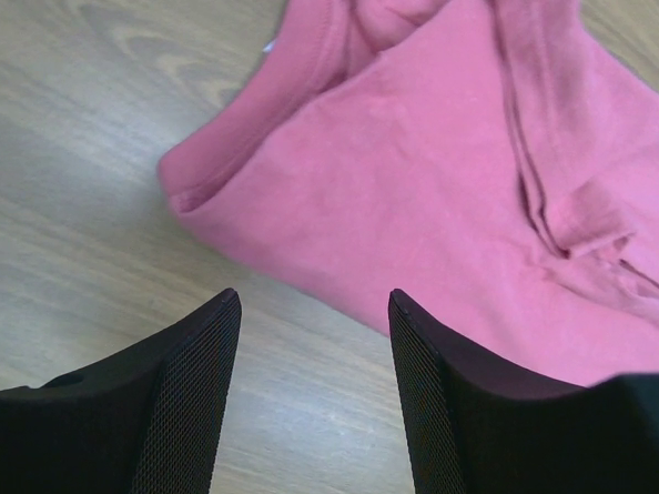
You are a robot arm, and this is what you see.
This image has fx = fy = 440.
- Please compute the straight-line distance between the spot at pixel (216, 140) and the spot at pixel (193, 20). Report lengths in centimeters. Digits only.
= 5.7
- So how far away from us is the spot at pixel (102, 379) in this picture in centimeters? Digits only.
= 7.5
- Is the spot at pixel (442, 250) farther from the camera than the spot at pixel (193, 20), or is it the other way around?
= spot at pixel (442, 250)
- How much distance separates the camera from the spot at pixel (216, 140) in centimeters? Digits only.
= 21.0
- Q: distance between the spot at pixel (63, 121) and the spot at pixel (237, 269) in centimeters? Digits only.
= 10.2
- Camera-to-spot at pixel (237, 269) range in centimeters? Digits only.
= 22.3
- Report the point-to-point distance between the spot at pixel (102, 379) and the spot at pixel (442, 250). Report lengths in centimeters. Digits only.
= 21.9
